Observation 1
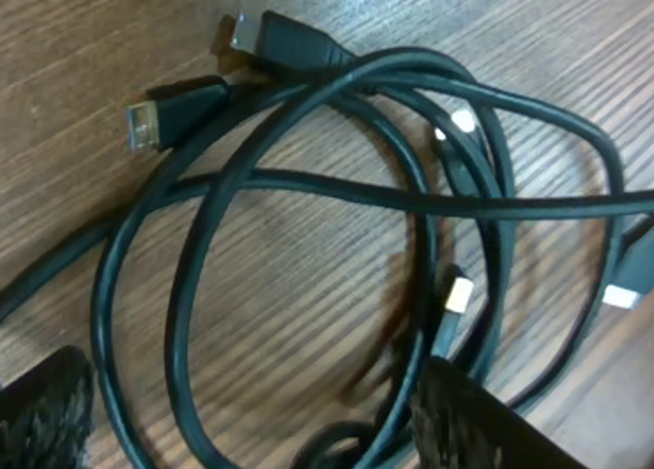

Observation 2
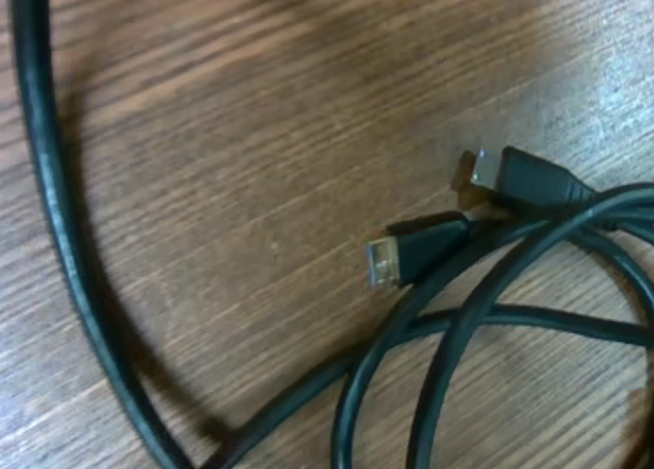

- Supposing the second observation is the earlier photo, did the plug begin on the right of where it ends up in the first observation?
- yes
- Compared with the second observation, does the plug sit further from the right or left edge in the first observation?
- right
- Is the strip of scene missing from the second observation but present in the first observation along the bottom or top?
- bottom
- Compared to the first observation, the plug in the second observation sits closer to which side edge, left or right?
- right
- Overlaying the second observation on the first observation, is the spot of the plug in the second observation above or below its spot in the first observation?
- below
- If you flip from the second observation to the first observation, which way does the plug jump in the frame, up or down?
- up
